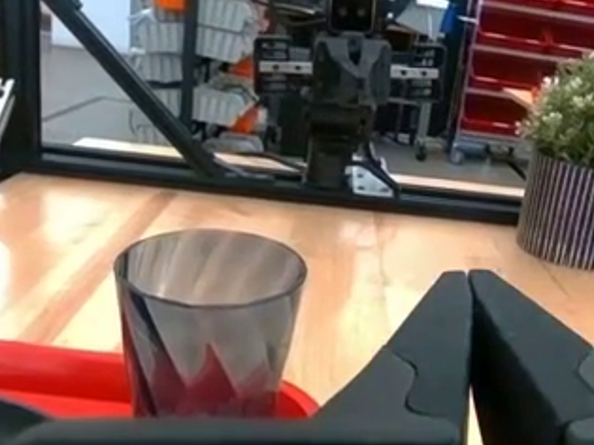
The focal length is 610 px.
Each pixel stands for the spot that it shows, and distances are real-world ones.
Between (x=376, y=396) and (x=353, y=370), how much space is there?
37.6cm

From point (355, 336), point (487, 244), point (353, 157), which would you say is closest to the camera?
point (355, 336)

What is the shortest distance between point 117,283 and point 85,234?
345 millimetres

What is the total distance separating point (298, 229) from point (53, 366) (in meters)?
0.324

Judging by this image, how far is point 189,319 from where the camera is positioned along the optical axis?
0.268m

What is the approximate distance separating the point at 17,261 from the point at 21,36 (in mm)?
272

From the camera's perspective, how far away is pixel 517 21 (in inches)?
136.53

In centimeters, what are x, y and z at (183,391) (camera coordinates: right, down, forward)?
(-4.8, 7.4, 28.6)

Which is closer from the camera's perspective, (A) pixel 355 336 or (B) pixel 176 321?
(B) pixel 176 321

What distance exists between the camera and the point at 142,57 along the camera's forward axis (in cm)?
266.6

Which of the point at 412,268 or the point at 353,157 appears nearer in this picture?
the point at 412,268

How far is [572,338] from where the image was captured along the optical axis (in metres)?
0.071

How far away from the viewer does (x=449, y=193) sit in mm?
778

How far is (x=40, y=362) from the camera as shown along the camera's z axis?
1.267ft

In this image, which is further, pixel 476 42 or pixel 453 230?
pixel 476 42

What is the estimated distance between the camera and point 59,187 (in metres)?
0.724

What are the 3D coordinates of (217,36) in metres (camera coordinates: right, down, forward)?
(-0.317, -0.776, 2.577)

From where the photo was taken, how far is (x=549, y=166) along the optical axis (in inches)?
23.51

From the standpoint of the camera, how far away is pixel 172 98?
8.844 ft

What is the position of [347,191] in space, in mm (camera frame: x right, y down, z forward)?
(65, -38, 740)

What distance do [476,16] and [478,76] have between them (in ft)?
1.186

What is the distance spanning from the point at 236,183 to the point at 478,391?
67.4 cm

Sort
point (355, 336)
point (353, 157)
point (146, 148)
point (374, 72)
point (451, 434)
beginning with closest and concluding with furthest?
point (451, 434) < point (355, 336) < point (374, 72) < point (353, 157) < point (146, 148)
